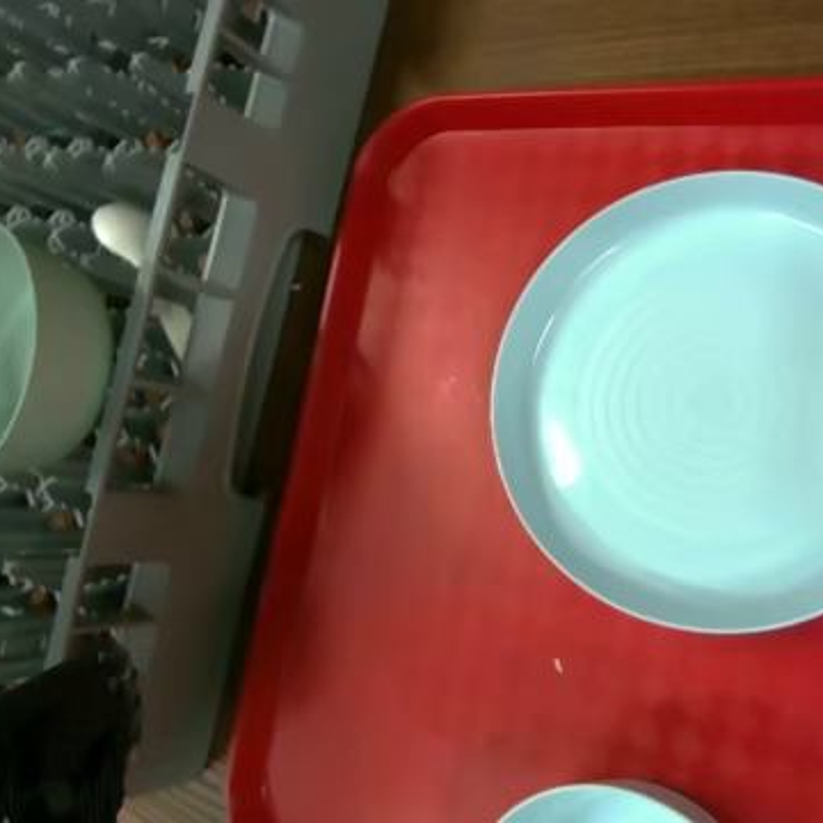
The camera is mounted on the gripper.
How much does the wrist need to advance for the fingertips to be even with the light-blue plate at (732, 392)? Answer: 21.1 centimeters
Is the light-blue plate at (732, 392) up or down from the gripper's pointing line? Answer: down
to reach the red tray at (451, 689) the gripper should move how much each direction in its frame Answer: left 2.1 centimeters, down 19.1 centimeters and forward 18.8 centimeters
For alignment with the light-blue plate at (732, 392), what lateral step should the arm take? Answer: right 9.7 centimeters
